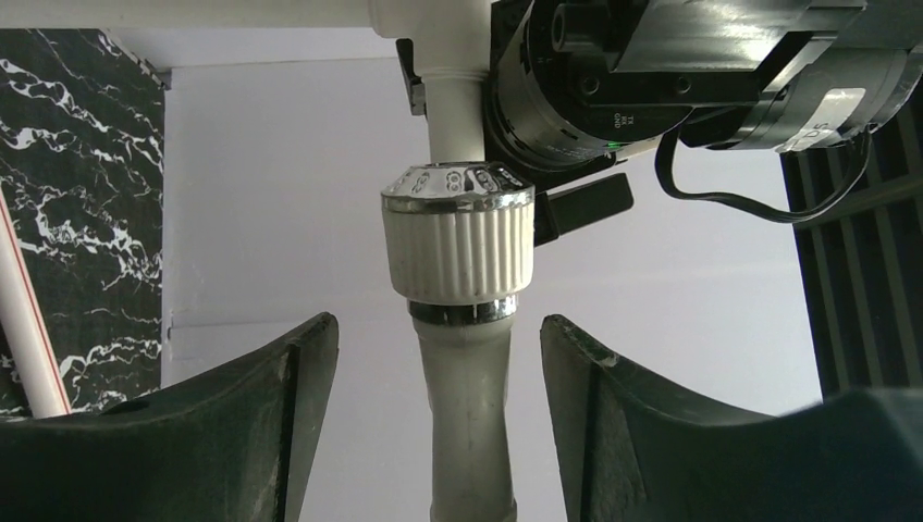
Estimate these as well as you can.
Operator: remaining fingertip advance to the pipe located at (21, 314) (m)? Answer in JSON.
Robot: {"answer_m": 0.140}
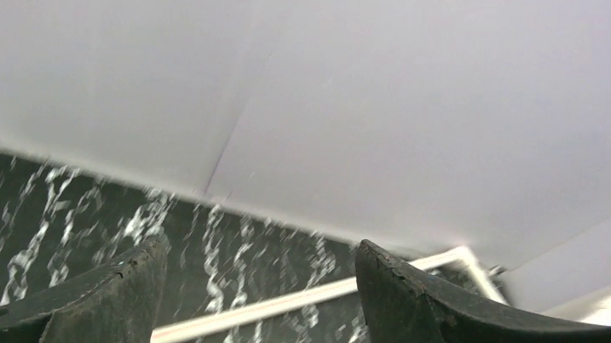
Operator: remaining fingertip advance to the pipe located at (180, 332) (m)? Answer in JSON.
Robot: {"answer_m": 0.106}
